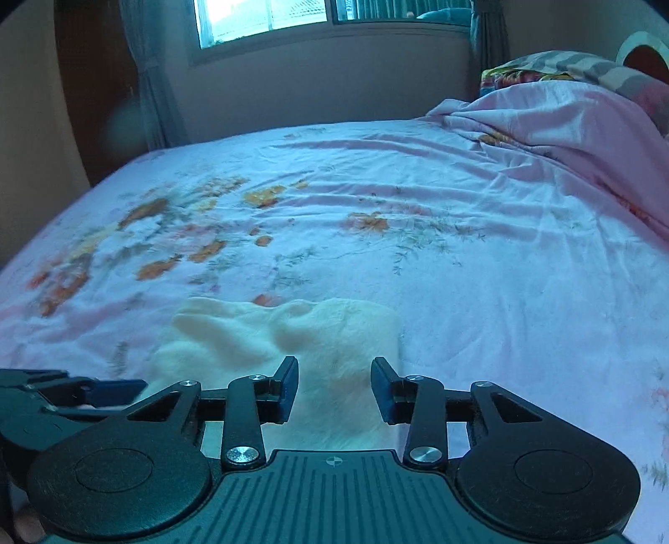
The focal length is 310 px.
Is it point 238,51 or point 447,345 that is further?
point 238,51

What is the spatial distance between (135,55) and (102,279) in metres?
1.860

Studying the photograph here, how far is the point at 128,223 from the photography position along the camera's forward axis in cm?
50.0

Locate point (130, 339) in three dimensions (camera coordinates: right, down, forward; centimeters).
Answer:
(-20.0, 4.9, 25.8)

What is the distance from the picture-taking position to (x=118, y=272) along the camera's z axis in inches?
14.05

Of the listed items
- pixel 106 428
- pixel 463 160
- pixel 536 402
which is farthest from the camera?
pixel 463 160

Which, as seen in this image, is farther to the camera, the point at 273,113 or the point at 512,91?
the point at 273,113

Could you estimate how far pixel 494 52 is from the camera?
1.081 metres

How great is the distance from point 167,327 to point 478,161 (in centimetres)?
58.2

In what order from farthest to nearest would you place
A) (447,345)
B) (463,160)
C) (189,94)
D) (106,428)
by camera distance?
(189,94), (463,160), (447,345), (106,428)

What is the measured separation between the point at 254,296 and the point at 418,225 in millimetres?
202

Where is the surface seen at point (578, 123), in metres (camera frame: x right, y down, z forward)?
(0.432, -0.293, 0.367)

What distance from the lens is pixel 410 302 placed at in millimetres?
259

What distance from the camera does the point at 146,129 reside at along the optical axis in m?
1.503

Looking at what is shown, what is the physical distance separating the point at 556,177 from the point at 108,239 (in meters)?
0.811

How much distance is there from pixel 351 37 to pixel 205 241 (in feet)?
5.097

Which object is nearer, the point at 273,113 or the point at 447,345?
the point at 447,345

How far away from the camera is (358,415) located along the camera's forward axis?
0.160m

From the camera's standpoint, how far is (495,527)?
35 millimetres

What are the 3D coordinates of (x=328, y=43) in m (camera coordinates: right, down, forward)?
(-0.031, -1.304, 1.286)

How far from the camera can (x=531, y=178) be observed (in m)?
0.444

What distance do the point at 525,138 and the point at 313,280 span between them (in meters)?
0.529

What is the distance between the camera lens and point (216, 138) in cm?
165.5
